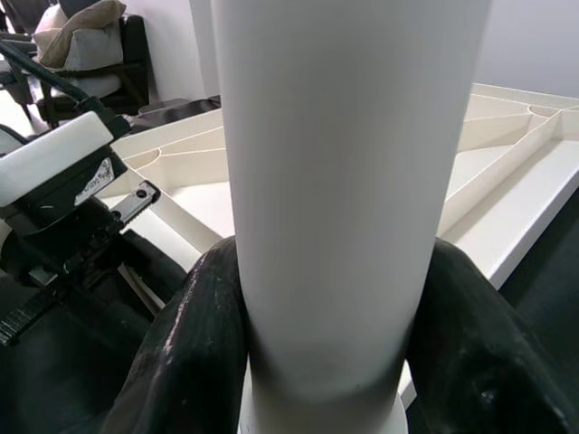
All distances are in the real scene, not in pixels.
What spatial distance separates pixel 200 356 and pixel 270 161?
0.031m

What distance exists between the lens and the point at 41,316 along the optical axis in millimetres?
169

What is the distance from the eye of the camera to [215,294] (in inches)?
2.44

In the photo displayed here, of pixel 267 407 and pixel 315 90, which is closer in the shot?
pixel 315 90

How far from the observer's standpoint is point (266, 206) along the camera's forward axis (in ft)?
0.184

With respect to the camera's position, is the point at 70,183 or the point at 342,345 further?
the point at 70,183

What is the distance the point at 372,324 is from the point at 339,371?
11 mm

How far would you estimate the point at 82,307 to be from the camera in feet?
0.576

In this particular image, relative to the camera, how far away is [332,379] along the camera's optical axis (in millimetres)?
65

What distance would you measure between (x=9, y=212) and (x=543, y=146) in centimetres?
41.4

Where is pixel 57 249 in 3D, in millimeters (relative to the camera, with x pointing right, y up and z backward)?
(-107, -17, -166)

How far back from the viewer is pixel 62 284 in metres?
0.173

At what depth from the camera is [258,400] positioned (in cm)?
7.7

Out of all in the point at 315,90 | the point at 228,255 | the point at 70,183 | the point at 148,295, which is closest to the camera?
the point at 315,90

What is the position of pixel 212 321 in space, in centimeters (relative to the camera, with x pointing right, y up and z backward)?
(-1.3, -1.8, -5.8)

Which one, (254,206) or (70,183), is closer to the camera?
(254,206)

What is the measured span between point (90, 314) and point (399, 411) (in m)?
0.153

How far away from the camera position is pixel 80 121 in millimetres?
128

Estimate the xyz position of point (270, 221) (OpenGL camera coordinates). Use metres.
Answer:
(-0.003, -0.002, -0.056)

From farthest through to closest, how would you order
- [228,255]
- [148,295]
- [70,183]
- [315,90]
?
[148,295] > [70,183] > [228,255] > [315,90]

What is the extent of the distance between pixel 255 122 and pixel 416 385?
2.19 inches

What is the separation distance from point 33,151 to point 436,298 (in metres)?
0.128

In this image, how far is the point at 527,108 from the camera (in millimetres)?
370
